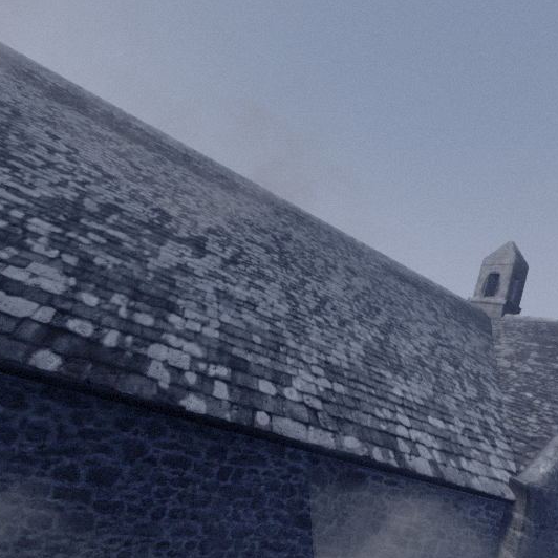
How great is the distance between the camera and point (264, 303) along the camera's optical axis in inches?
298

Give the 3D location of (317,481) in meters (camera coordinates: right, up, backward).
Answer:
(0.65, -3.50, -5.97)

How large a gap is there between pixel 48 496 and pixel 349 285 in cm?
864

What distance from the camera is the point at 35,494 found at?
14.1 feet

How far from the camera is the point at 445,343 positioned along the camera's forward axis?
11.6m

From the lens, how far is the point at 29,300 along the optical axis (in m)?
4.63

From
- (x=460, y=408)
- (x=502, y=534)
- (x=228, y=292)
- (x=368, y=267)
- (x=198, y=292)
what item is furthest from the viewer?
(x=368, y=267)

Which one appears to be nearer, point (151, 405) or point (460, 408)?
point (151, 405)

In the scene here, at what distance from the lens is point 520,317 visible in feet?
52.2

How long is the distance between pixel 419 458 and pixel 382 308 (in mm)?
4695

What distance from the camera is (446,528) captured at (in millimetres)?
7238

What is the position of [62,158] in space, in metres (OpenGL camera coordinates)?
(-4.90, 2.72, -7.34)

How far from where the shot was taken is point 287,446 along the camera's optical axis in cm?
555

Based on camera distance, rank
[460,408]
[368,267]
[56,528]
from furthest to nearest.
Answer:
[368,267] → [460,408] → [56,528]

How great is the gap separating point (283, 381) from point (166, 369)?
2226 mm

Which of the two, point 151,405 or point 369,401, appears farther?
point 369,401

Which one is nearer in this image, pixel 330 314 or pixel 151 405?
pixel 151 405

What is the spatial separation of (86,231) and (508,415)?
12.3 meters

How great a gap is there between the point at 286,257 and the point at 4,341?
6900 mm

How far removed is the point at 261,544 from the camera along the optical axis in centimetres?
557

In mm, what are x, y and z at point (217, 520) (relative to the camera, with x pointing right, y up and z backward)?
(-948, -3694, -5262)

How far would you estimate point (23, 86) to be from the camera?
8.73 metres

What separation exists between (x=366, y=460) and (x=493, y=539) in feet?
14.5
